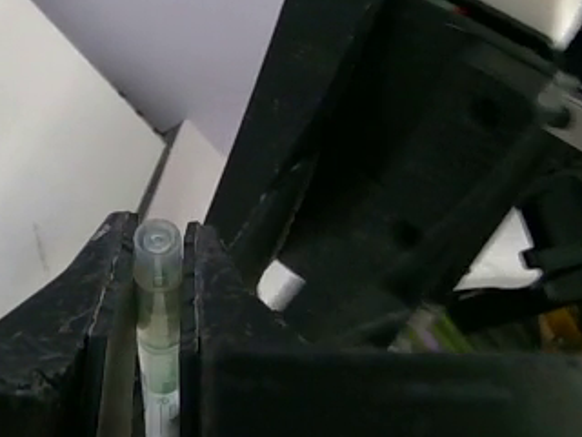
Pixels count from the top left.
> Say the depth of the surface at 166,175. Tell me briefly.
The surface at 166,175 appears at a camera distance of 29.5 inches.
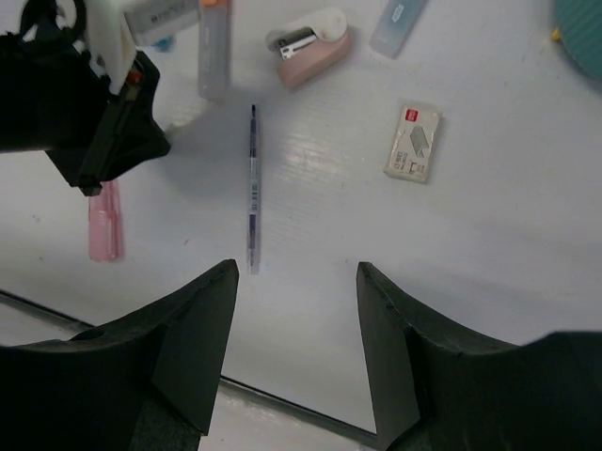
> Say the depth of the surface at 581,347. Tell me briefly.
The surface at 581,347 appears at a camera distance of 1.3 inches.
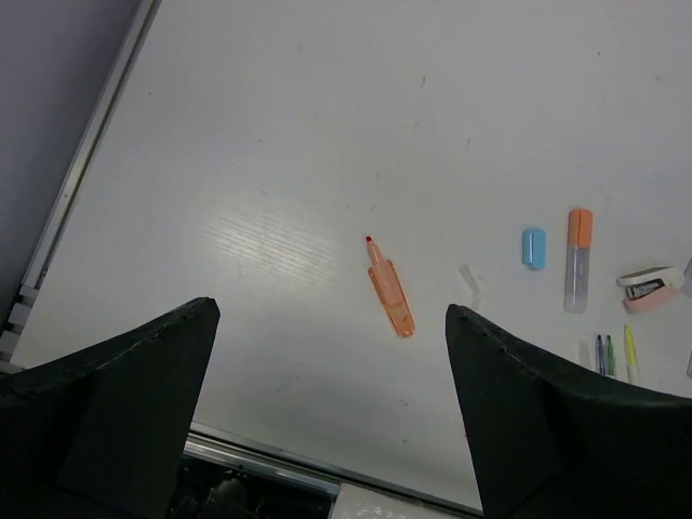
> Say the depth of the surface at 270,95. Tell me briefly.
The surface at 270,95 appears at a camera distance of 18.1 inches.
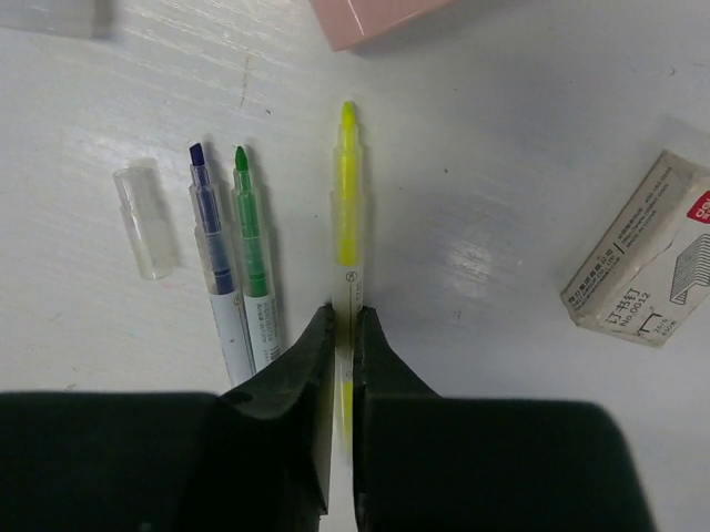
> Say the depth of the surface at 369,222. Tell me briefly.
The surface at 369,222 appears at a camera distance of 5.2 inches.
